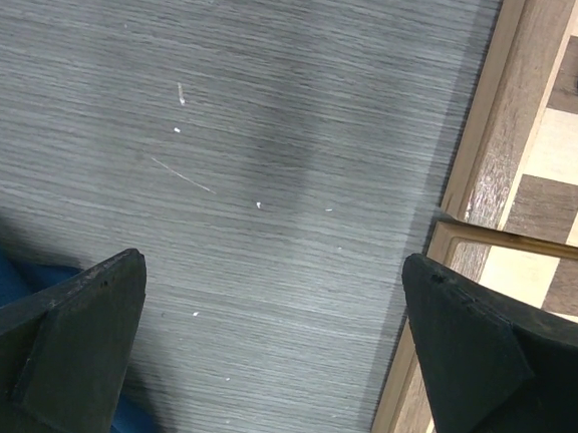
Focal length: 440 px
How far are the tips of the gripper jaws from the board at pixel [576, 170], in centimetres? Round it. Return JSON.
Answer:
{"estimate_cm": 15}
